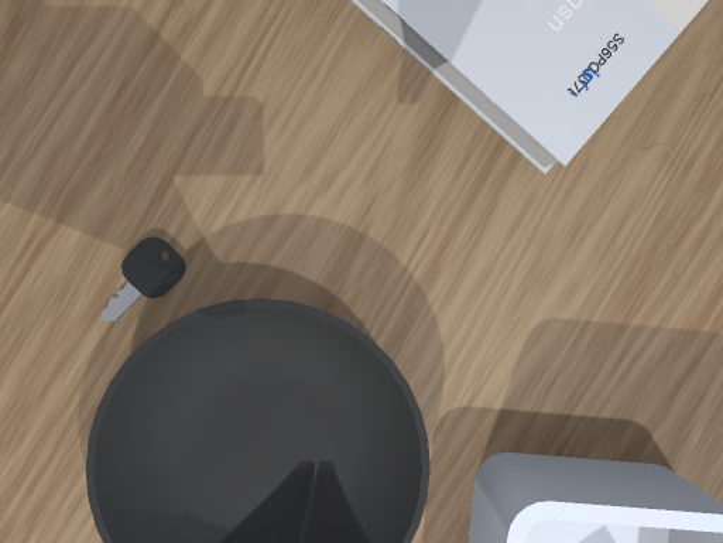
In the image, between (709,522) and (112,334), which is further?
(112,334)

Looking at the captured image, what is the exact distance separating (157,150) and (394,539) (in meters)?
0.176

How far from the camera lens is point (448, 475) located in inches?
8.86

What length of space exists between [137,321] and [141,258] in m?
0.026

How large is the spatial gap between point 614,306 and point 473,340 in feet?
0.199

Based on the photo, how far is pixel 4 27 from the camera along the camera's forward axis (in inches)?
8.42

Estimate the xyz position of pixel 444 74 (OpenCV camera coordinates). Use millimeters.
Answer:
(33, -79, 217)

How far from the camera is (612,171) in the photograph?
22.4 centimetres

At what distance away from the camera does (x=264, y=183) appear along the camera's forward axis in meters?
0.219

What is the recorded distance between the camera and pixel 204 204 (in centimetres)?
21.8

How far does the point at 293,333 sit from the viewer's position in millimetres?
208

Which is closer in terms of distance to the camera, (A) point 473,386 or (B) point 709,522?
(B) point 709,522

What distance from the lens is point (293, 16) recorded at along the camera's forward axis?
218 millimetres

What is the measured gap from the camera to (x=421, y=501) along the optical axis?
199mm

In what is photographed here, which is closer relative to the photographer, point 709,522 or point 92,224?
point 709,522

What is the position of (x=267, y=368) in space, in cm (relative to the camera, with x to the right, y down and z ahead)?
(-3.8, 3.9, 21.7)

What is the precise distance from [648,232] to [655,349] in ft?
0.161
